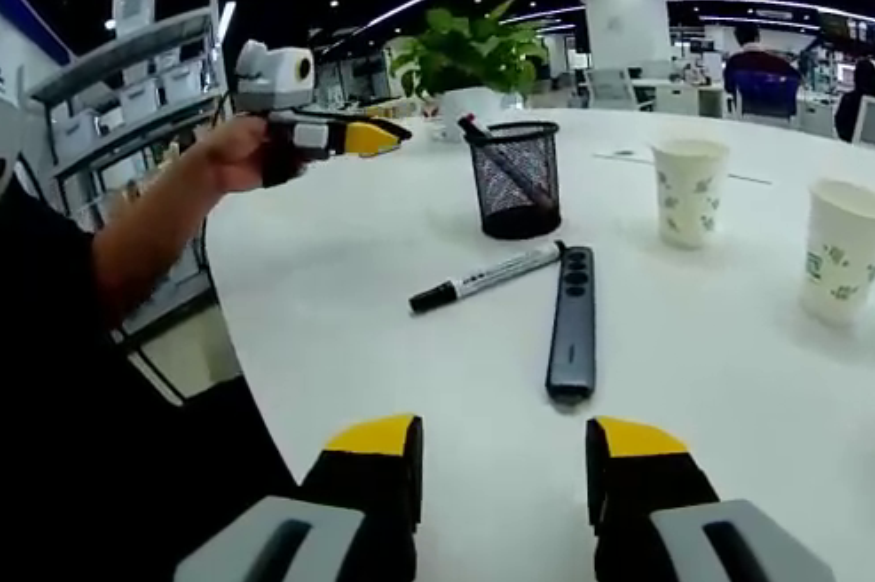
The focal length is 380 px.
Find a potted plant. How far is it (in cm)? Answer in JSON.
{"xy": [469, 62], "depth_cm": 73.1}
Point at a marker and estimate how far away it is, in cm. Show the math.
Pixel: (524, 263)
Edge pixels: (410, 307), (566, 246)
Size in the image = √((566 − 410)² + (307 − 246)²) = 168 px
Actual size ≈ 13.3 cm
Distance = focal length × actual size / size in the image = 380 × 13.3 / 168 = 30.1 cm
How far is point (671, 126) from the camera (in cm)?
79.7
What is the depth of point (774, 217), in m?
0.323
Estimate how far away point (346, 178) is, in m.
0.723
